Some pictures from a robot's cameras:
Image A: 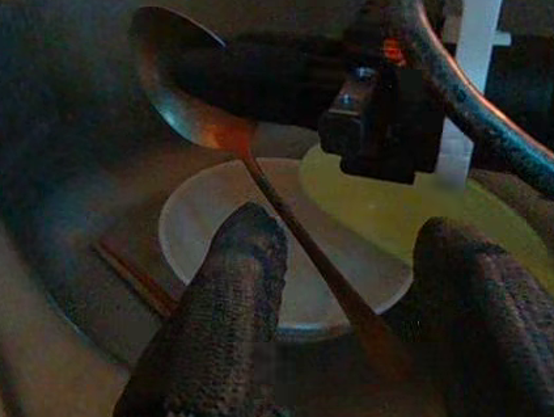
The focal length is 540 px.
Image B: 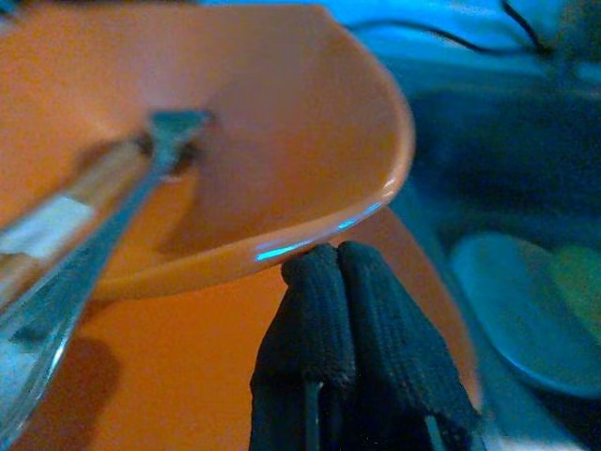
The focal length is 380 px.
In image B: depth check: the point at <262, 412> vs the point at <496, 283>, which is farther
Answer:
The point at <496, 283>
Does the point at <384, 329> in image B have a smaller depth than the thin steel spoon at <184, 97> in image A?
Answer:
Yes
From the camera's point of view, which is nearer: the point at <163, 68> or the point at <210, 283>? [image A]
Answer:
The point at <210, 283>
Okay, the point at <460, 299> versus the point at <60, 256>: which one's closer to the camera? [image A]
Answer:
The point at <460, 299>
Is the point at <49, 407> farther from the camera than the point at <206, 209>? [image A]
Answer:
No
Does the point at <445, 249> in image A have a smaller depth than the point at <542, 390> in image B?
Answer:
Yes
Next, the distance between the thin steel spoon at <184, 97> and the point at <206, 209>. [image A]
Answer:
5.7 inches
